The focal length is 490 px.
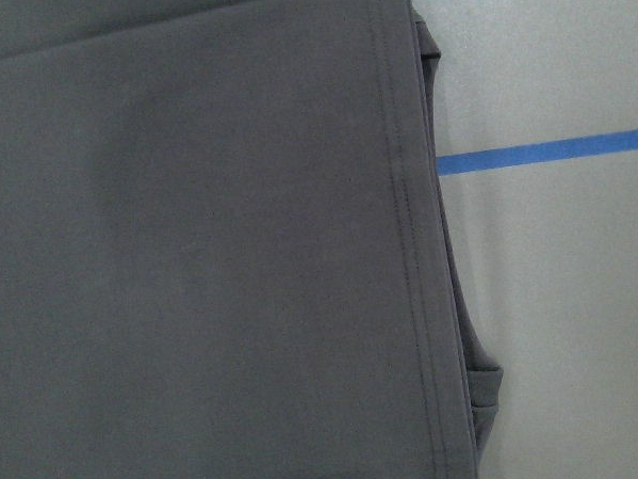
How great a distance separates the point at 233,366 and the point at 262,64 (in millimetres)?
167

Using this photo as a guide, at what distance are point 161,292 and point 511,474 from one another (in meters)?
0.21

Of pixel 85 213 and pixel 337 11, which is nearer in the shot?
pixel 337 11

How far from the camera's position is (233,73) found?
272mm

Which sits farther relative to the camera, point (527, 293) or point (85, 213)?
point (85, 213)

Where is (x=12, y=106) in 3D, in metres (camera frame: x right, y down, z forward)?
(-0.180, -0.078, 0.291)

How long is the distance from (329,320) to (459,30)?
168 mm

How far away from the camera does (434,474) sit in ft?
0.85

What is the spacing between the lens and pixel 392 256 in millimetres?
261

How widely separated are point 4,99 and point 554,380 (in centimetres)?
34.6

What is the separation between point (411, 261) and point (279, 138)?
9.8 cm

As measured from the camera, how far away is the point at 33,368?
0.957 feet

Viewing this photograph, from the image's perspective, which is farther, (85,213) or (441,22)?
(85,213)

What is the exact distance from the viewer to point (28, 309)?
29.2 cm

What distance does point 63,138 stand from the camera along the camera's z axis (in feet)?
0.94

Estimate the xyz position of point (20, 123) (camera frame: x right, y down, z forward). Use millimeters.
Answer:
(-174, -68, 290)

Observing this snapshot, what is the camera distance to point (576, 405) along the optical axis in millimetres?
252

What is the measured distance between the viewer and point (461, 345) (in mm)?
257

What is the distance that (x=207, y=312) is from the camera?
0.908 ft

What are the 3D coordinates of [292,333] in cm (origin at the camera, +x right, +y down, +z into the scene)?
(-1.5, 5.1, 27.0)

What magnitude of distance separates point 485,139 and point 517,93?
28 mm
